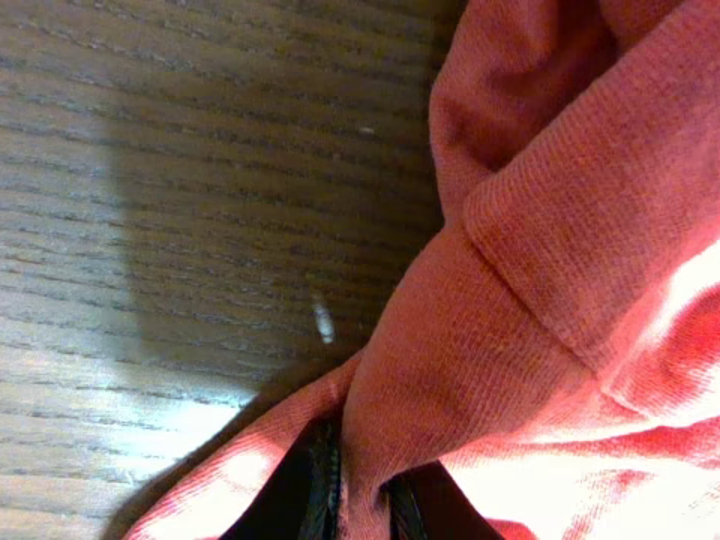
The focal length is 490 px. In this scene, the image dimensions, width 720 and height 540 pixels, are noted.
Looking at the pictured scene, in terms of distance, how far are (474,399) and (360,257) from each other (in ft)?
0.10

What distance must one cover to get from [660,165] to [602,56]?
2.1cm

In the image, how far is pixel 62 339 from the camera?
0.289ft

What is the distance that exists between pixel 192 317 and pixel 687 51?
3.50 inches

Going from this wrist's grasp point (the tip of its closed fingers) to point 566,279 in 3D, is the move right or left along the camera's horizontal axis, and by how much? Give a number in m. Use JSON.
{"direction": "right", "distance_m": 0.033}

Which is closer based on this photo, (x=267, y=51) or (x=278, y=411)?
(x=267, y=51)

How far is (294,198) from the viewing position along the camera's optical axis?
0.09 m

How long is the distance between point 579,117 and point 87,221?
8.0cm

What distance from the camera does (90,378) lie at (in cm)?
9.1

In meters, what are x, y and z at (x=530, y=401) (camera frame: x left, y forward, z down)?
(-0.028, 0.079, 0.021)

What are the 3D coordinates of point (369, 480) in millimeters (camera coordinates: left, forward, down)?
(-2, 79, 34)

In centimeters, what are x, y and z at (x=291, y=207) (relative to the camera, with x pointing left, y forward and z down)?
(1.2, 8.6, -1.1)

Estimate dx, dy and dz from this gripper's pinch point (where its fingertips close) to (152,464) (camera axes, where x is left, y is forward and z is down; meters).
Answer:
(0.042, 0.005, 0.006)

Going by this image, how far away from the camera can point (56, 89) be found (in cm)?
7.4

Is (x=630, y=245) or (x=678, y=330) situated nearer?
(x=630, y=245)

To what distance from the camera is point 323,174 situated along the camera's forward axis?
0.277ft

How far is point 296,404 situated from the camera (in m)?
0.10

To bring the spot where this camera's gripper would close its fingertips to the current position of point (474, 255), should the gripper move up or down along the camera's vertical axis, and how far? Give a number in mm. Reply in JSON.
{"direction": "up", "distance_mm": 36}

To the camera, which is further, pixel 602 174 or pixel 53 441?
pixel 53 441

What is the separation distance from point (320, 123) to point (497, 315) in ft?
0.14

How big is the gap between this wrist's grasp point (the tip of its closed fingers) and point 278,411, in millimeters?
17

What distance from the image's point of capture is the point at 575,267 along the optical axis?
0.245 ft

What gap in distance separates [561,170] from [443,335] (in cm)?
3.1

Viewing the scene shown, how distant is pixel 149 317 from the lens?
0.291 feet

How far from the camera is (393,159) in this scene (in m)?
0.09
